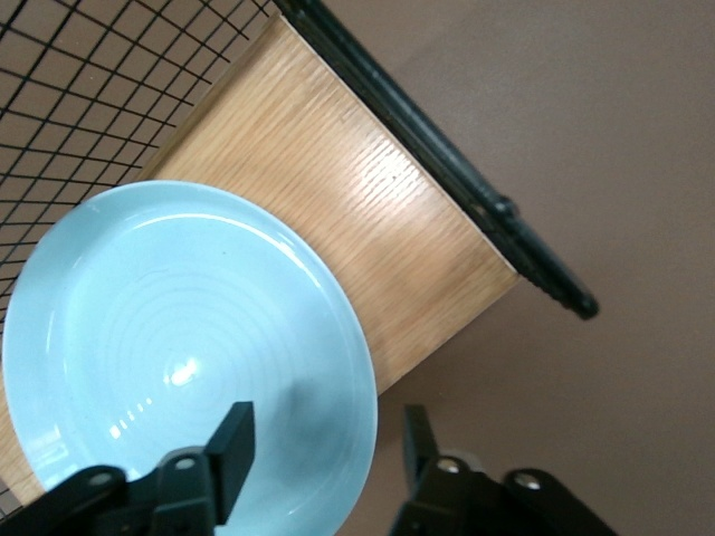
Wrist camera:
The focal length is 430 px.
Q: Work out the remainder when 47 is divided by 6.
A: The remainder is 5.
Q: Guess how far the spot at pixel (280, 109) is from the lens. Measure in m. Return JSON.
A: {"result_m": 0.185}
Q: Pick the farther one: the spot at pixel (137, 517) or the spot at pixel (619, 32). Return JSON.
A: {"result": "spot at pixel (619, 32)"}
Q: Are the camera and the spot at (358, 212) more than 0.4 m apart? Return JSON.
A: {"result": false}
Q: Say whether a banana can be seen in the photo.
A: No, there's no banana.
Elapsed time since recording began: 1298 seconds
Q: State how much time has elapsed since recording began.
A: 1298 seconds have elapsed since recording began.
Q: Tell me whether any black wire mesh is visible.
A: Yes, there is black wire mesh in the upper left of the photo.
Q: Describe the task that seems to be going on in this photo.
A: The gripper seems to be handling a light blue plate, either picking it up or setting it down.
